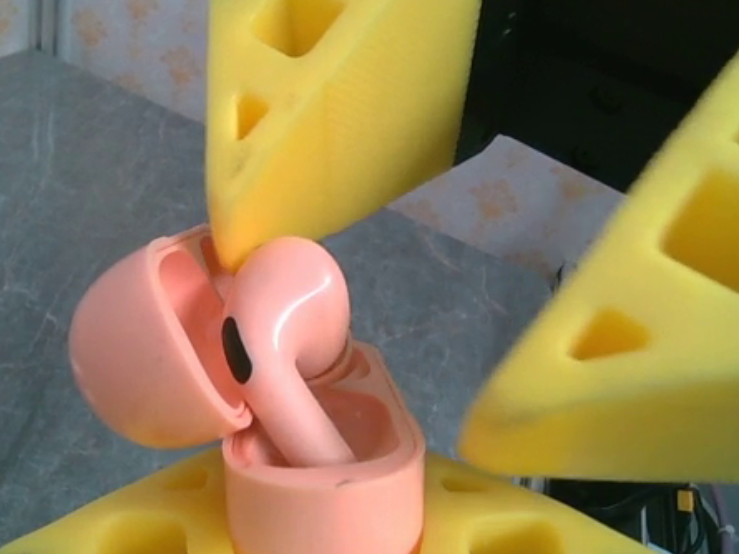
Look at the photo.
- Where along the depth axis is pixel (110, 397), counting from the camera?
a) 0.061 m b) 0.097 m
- a) 0.061 m
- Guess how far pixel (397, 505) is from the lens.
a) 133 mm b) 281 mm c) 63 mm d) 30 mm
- c) 63 mm
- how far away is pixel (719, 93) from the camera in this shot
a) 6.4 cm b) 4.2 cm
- a) 6.4 cm
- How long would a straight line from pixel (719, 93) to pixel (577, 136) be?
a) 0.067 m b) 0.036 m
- a) 0.067 m
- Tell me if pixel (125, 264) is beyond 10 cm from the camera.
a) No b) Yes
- a) No
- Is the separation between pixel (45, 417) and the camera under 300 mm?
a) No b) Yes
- a) No
